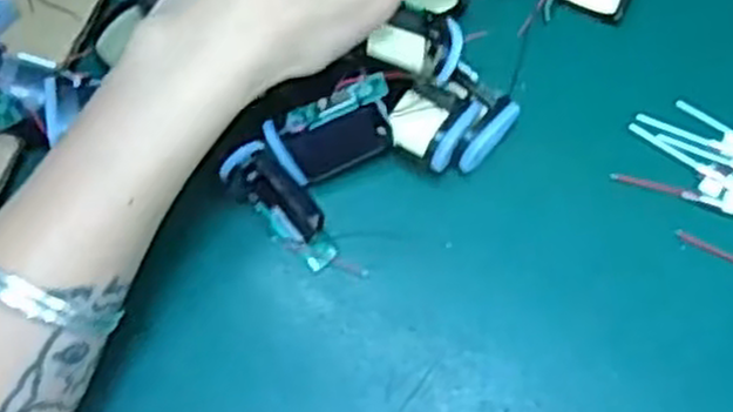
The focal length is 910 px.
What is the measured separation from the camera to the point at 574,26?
0.416m

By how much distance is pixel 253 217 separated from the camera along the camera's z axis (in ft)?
1.287

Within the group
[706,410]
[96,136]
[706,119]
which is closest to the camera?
[96,136]

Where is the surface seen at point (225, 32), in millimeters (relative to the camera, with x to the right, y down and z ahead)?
(-50, -62, 331)

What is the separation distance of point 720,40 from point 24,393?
12.83 inches

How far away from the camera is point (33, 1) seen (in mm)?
420

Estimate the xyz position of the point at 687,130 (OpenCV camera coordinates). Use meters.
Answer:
(0.142, -0.033, 0.396)

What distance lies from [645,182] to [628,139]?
0.022m

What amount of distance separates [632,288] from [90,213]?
0.703 ft

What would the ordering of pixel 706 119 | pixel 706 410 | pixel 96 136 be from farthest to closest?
pixel 706 119
pixel 706 410
pixel 96 136

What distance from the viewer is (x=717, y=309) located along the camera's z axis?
1.216ft

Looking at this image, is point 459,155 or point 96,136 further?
point 459,155

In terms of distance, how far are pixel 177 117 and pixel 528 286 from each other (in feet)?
0.514

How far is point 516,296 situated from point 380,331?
2.28 inches

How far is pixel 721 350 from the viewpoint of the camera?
1.202 ft

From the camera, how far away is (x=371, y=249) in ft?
1.273

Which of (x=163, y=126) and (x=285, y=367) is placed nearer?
(x=163, y=126)

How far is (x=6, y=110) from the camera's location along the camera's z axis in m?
0.384

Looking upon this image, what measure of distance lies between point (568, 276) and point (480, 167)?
6.0cm

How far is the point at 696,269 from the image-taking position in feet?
1.233

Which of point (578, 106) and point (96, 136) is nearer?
point (96, 136)

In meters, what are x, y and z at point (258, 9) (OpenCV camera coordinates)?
(-0.039, -0.071, 0.332)

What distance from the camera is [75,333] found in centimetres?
32.6
